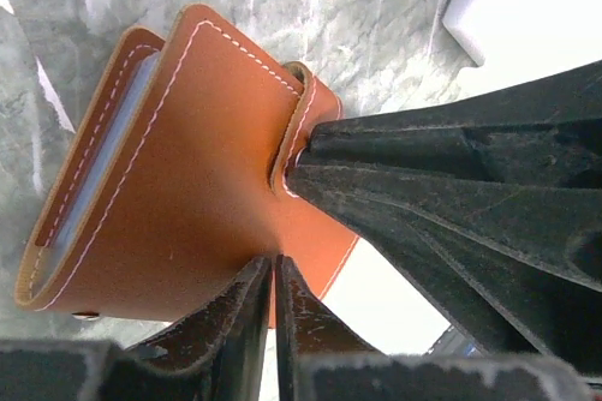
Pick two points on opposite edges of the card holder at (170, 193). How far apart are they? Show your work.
True span ≈ 7.4 cm
Edge pixels: (156, 319), (273, 61)
Span in the image = √((273 - 156)² + (319 - 61)²) = 283 px
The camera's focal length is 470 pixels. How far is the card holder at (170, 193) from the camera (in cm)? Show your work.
Distance = focal length · true span / span in the image = 470 · 7.4 / 283 = 12.3 cm
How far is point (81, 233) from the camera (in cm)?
10.1
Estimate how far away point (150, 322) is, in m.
0.15
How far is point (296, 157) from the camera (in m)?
0.13
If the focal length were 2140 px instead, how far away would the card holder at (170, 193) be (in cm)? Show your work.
Distance = focal length · true span / span in the image = 2140 · 7.4 / 283 = 56.0 cm
